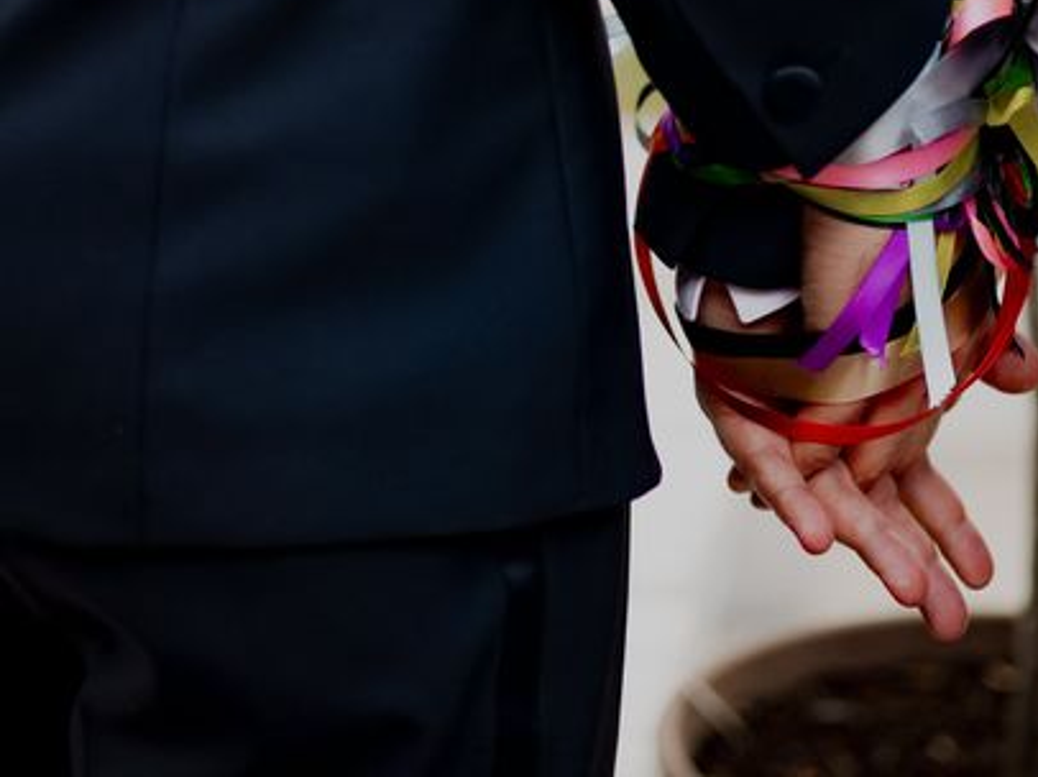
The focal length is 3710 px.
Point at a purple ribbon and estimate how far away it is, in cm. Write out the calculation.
Position in the image: (865, 307)
Edge pixels: (819, 371), (908, 238)
Apparent size = sqrt((908 - 819)^2 + (371 - 238)^2) = 160 px
True size: about 6.5 cm
Depth = focal length * true size / apparent size = 3710 * 6.5 / 160 = 150.7 cm
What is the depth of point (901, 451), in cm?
157.0
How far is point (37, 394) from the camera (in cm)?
128.0
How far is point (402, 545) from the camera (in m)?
1.307
